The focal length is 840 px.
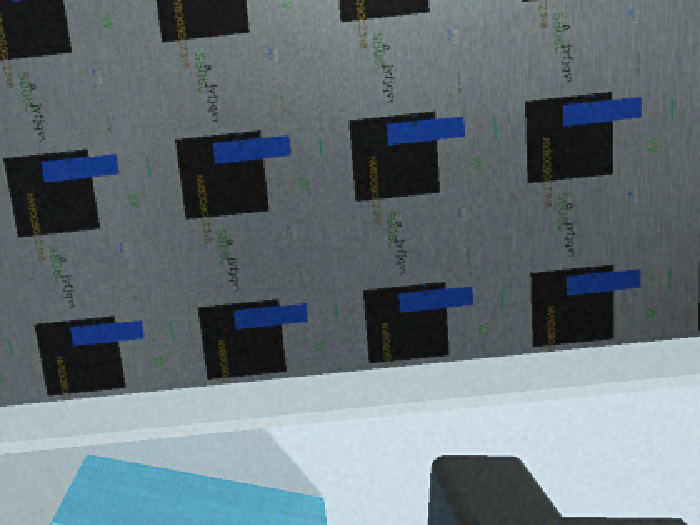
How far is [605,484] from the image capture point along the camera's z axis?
206 mm

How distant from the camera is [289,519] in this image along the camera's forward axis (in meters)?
0.185

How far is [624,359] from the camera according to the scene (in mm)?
218

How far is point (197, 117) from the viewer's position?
0.892m

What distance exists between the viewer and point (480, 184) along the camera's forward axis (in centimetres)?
93.3

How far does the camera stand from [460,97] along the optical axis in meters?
0.912

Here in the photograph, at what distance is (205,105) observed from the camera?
0.891m

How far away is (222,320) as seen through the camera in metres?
0.939
